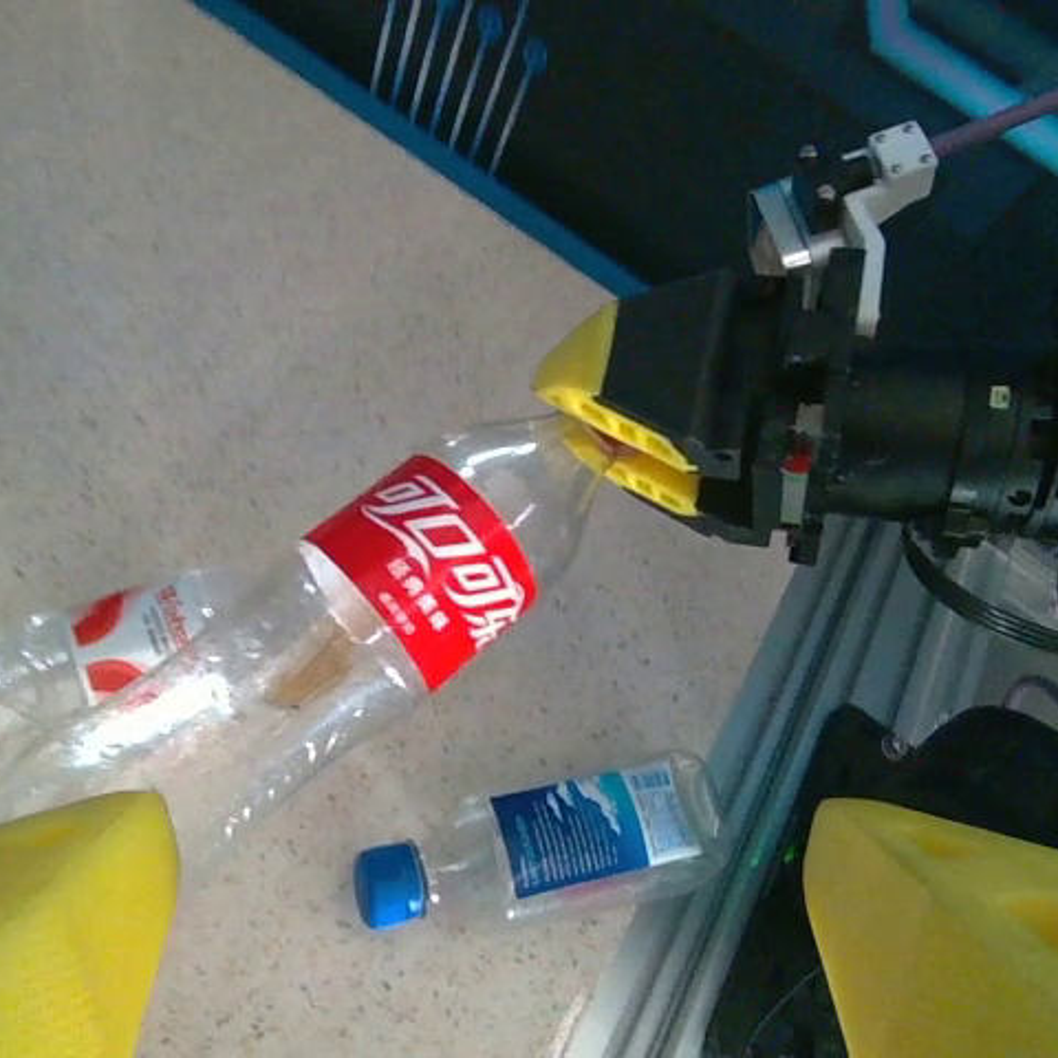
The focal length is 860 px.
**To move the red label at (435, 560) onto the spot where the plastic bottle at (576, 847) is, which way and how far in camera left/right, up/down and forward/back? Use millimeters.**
right 52 mm, down 120 mm, forward 103 mm

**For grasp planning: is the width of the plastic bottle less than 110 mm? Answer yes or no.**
yes

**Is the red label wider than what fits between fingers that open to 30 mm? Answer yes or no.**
yes

